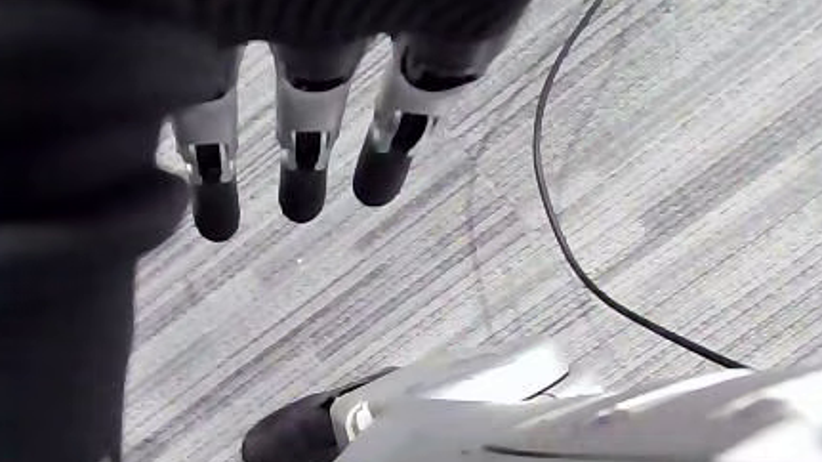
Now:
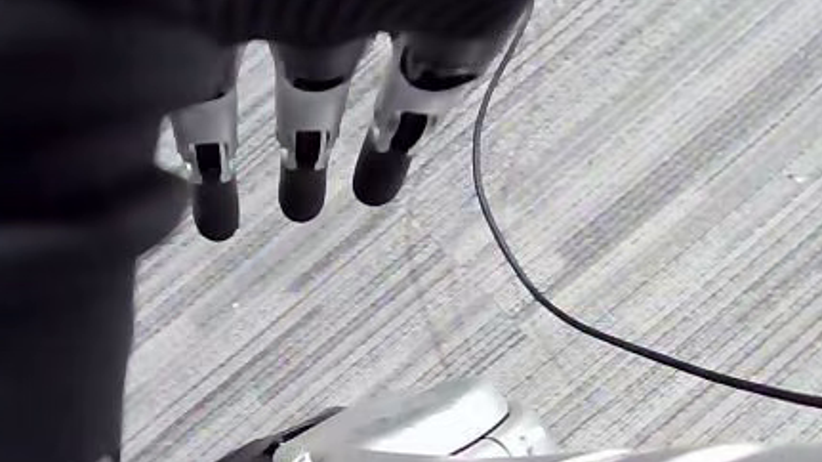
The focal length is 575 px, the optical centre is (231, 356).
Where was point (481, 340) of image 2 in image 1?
[549, 308]
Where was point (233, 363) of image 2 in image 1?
[294, 319]
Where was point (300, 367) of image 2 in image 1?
[360, 326]
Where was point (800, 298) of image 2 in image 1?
out of view
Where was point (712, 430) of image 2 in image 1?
hidden
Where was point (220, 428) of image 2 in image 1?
[277, 381]
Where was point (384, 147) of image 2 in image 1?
on the gripper
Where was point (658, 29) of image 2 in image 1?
out of view
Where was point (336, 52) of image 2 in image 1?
on the gripper
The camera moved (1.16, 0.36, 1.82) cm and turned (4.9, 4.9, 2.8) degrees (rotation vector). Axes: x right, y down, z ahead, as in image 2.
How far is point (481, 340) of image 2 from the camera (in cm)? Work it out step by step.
Match in image 1: (549, 308)
Lens distortion: small
Without the rotation = (549, 308) rotated by (-4.9, -4.9, -2.8) degrees = (485, 345)
Parallax in y = 345 - 340 = 5 px, too small to triangulate
Estimated depth: about 56.2 cm
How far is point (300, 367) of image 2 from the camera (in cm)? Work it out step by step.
Match in image 1: (360, 326)
Lens distortion: small
Without the rotation = (360, 326) rotated by (-4.9, -4.9, -2.8) degrees = (309, 370)
Parallax in x = 309 - 300 = 9 px, too small to triangulate
Estimated depth: about 59.0 cm
